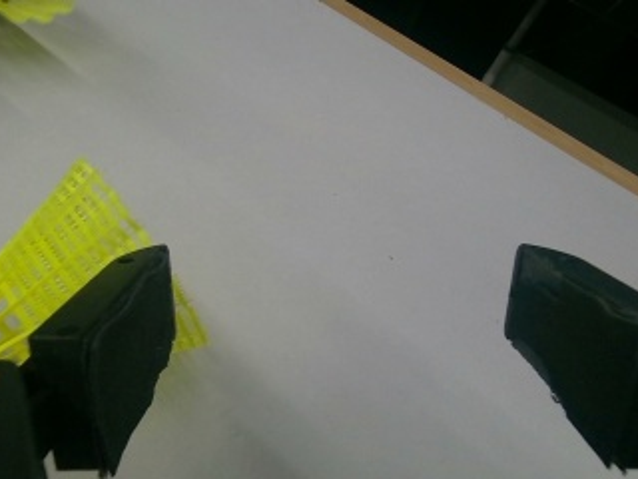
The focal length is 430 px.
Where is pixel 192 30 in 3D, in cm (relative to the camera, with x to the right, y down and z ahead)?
(-8.7, -14.3, 29.3)

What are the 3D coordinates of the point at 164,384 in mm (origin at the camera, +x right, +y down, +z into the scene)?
(-50, 47, 137)

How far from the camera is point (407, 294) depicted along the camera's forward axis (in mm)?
198

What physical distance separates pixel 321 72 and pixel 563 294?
27.0 cm

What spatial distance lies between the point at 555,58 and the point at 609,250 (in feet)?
4.651

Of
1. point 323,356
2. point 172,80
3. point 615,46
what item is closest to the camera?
point 323,356

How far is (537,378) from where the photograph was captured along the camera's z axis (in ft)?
0.628

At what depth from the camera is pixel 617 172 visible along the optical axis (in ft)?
1.346

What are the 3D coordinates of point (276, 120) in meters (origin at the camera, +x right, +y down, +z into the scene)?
(-0.025, -0.070, 0.253)

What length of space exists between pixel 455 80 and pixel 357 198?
26.0 cm

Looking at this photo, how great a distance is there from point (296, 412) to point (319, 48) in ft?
0.923

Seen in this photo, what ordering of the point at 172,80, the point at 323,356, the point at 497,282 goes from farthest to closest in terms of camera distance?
the point at 172,80 > the point at 497,282 > the point at 323,356

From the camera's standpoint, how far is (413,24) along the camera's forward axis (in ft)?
4.940

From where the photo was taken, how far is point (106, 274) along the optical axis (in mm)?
79

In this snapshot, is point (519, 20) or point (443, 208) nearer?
point (443, 208)

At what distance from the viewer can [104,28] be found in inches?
10.25

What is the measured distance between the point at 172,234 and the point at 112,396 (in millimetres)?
118

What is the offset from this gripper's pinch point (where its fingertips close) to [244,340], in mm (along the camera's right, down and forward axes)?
(-32, 30, 44)

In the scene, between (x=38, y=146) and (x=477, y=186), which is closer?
(x=38, y=146)

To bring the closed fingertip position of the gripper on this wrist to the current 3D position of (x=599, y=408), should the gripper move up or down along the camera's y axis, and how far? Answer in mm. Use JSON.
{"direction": "down", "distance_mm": 21}

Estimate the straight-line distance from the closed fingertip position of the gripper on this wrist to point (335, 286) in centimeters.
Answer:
7.6

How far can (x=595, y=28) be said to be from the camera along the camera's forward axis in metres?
1.350

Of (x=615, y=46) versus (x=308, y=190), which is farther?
(x=615, y=46)

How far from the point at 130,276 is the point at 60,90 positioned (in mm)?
183

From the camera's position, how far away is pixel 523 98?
1.528 m

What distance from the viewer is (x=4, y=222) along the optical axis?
0.509ft

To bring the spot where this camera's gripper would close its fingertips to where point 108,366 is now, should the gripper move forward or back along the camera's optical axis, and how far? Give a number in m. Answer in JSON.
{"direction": "back", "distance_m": 0.049}
